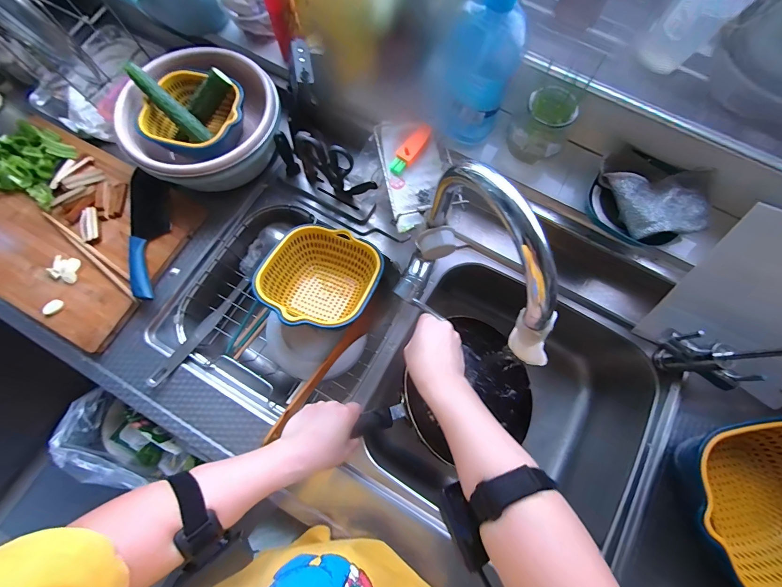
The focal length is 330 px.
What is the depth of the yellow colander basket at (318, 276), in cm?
54.5
